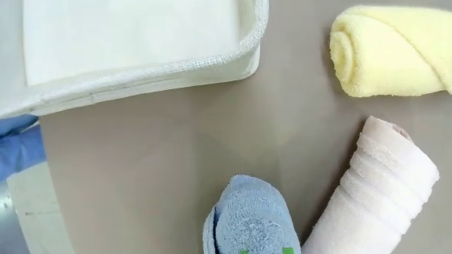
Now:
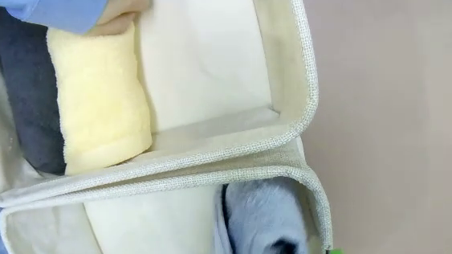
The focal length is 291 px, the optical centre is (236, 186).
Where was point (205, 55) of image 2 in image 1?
out of view
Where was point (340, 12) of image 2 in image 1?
out of view
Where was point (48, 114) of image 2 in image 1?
out of view
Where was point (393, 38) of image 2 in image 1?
out of view
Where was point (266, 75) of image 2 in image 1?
out of view
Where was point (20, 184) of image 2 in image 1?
out of view
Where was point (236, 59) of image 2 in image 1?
out of view
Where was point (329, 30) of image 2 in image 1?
out of view
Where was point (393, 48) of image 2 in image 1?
out of view
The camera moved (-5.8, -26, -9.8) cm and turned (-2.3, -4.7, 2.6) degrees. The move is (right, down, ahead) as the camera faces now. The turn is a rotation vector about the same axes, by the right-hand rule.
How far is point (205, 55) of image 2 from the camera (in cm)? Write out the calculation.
In image 1: out of view, so can't triangulate
Estimated depth ≈ 26.8 cm
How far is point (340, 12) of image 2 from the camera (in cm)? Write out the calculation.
In image 1: out of view, so can't triangulate
Estimated depth ≈ 24.4 cm
